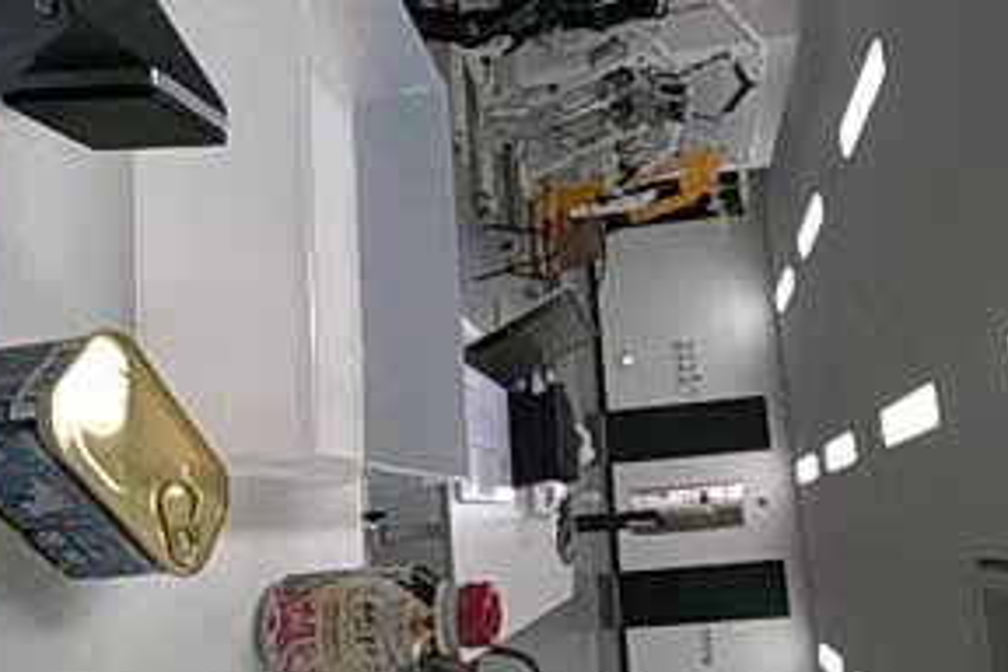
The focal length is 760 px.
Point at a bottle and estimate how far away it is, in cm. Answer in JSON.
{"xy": [351, 624], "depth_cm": 42.3}
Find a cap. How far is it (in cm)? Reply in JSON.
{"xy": [481, 603], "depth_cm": 44.3}
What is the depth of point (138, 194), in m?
0.366
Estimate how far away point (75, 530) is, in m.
0.273
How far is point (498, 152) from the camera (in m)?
4.971
